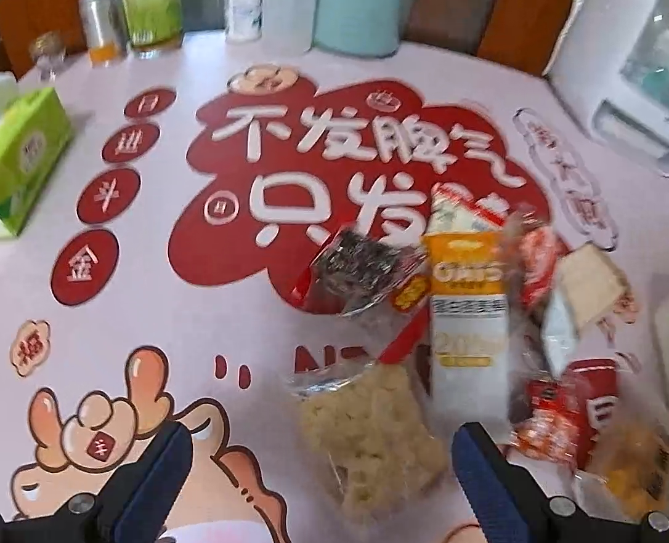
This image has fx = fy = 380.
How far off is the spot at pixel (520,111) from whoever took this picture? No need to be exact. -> Around 416 mm.
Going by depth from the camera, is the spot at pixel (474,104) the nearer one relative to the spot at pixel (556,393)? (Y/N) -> N.
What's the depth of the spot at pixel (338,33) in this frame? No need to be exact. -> Around 394 mm.
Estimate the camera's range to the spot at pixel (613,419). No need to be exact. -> Around 209 mm.
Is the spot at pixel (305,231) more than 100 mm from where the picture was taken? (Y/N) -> Y.
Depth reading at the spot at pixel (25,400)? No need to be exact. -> Around 166 mm.
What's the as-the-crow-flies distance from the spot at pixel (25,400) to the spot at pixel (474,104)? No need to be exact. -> Around 504 mm.
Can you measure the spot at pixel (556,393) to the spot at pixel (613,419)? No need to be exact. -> Around 93 mm.
